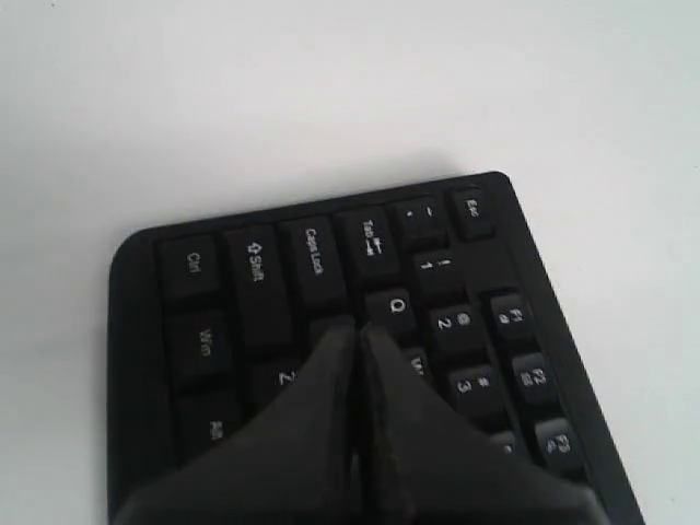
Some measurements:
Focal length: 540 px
Operator: Quick one: pixel (341, 193) or pixel (562, 386), which is farther out from the camera? Return JSON.
Robot: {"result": "pixel (341, 193)"}
Operator: How far away from the viewer does pixel (609, 368) sit? Give it in inches. Return JSON.
Robot: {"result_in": 7.7}
Operator: How far is pixel (251, 202) away from pixel (207, 333)? Give it in inches. Return JSON.
Robot: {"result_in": 2.2}
Operator: checking depth order, pixel (481, 178) or pixel (207, 333) nearer the camera? Return JSON.
Robot: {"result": "pixel (207, 333)"}
Operator: Give an estimate of the distance between pixel (556, 242) and pixel (562, 386). Give it in inches. Return JSON.
Robot: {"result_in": 2.5}
Operator: How much is the distance from pixel (609, 368) to pixel (481, 178)? Give it in inches. Return JSON.
Robot: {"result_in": 3.2}
Operator: distance from camera to pixel (556, 242)? Give it in inches. Return JSON.
Robot: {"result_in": 8.3}
Operator: Depth of pixel (251, 202) from the viewer? Give it in inches. Return JSON.
Robot: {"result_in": 7.8}
